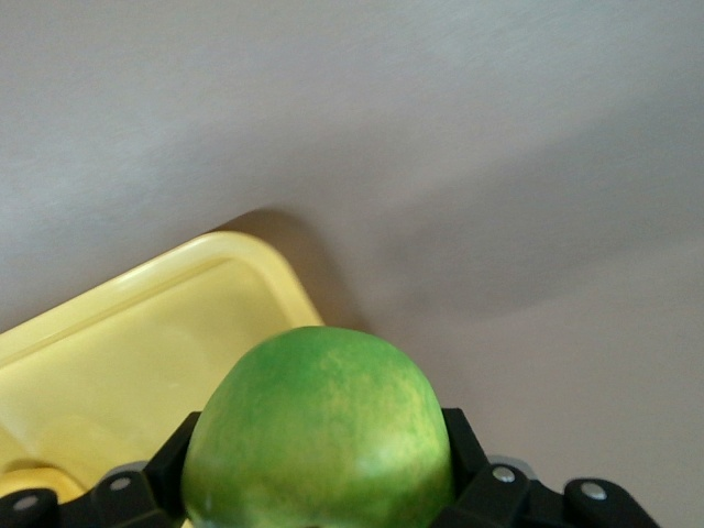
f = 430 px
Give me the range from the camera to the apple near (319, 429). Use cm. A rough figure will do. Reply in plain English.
That's 11 cm.
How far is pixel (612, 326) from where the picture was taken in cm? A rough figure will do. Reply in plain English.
About 26 cm.
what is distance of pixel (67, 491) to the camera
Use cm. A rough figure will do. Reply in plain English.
That's 32 cm.
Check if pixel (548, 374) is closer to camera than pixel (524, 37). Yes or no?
No
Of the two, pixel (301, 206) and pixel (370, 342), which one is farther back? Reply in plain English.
I'd go with pixel (301, 206).
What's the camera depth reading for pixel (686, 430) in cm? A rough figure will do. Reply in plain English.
It's roughly 29 cm from the lens.
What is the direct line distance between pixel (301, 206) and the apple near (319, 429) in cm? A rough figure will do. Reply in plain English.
I'd say 15 cm.
